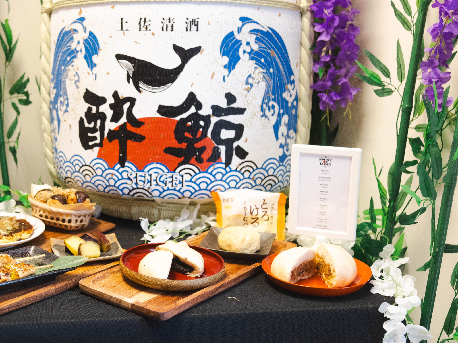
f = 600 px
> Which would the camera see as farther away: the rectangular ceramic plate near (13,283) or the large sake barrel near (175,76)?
The large sake barrel is further away.
